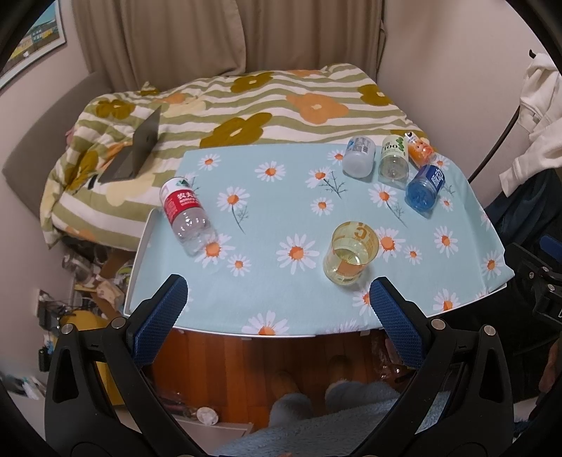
Query: How far off is the spot at pixel column 247, row 333 from whoever took this picture?
A) 17.1 in B) 10.1 in C) 28.9 in D) 48.9 in
Result: B
Query: For this image, determine the depth of the spot at pixel column 419, row 226.
A) 28.7 in B) 13.4 in
Result: B
Query: What is the distance between the camera and the spot at pixel column 292, row 384?
A) 48.2 in B) 83.3 in C) 16.1 in D) 27.9 in
Result: D
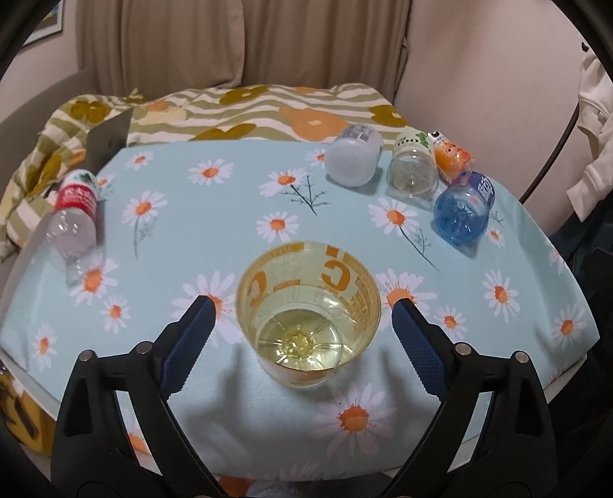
Query: How far off is the spot at pixel column 463, row 151 from whoever took this picture?
A) 25.6 in B) 10.9 in C) 16.7 in
Result: B
Query: For this image, determine the depth of the spot at pixel column 392, row 144.
A) 61.7 in B) 29.1 in
Result: B
Query: What is the distance between the camera and the spot at pixel column 477, row 196?
A) 12.1 in B) 7.5 in C) 19.5 in
Result: B
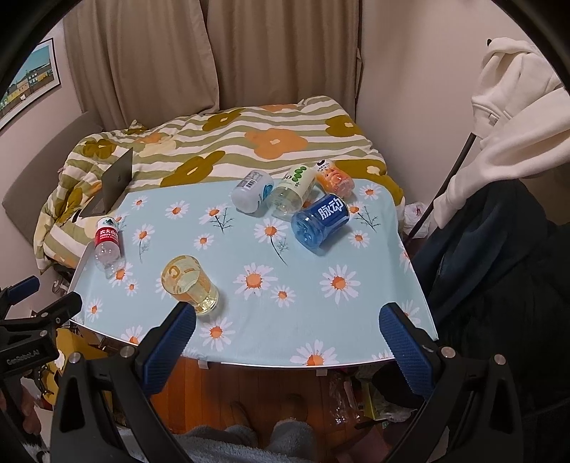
Query: How far off is the spot at pixel column 288, row 407 from whoever took this picture?
A) 19.8 in B) 9.4 in C) 28.8 in D) 13.6 in
Result: C
Query: For this image, determine the depth of the spot at pixel column 222, row 162.
A) 32.0 in B) 57.5 in
Result: A
Query: What is the distance between the camera and the spot at pixel column 289, row 406?
A) 29.0 in B) 17.7 in
Result: A
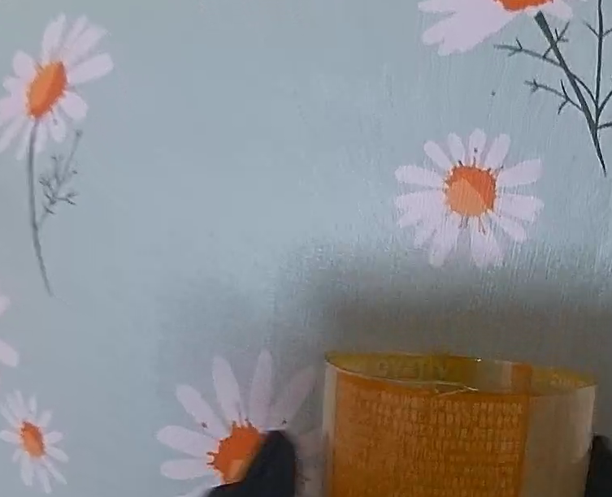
Query: How far off is the spot at pixel column 607, row 95 from whoever took this picture?
A) 5.0 in B) 3.1 in
Result: A
Query: For this image, determine the depth of the spot at pixel column 164, row 222.
A) 1.8 in B) 1.0 in C) 3.2 in D) 6.0 in
Result: D
Query: What is the distance between the camera and the spot at pixel column 51, row 175?
A) 30.5 in B) 6.5 in C) 3.0 in D) 14.0 in
Result: B
